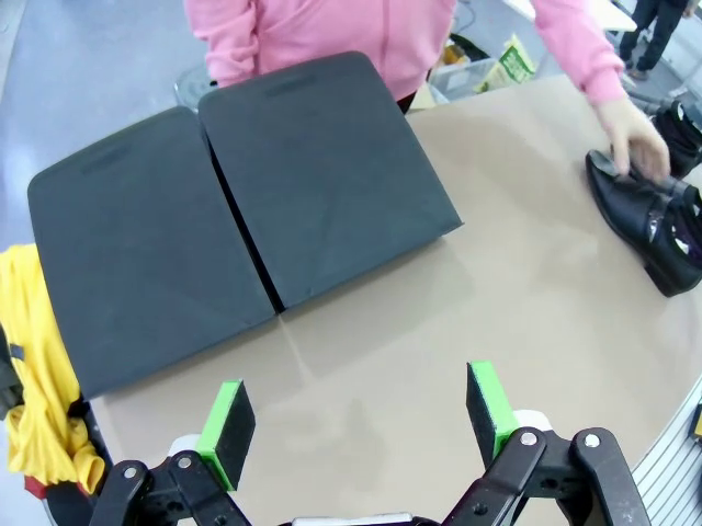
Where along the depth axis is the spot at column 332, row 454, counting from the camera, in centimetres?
Close to 37.6 centimetres.
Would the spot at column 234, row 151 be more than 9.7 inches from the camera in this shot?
Yes.
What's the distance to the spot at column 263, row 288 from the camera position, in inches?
Approximately 14.6 inches.
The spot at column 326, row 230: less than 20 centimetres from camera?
No.
